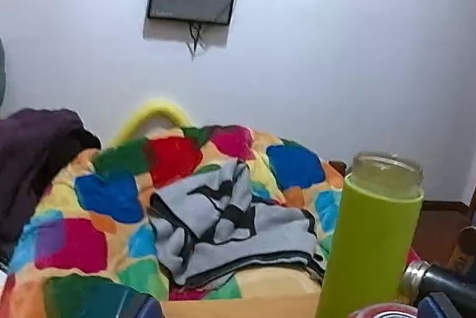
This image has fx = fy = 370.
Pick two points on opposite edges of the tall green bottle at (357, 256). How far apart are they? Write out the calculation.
Actual size ≈ 6.0 cm
Opposite edges: (330, 251), (404, 267)
Size in the image = √((404 - 330)² + (267 - 251)²) = 76 px
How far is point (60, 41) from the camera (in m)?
1.421
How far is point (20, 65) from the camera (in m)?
1.383
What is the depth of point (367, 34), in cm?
190.6
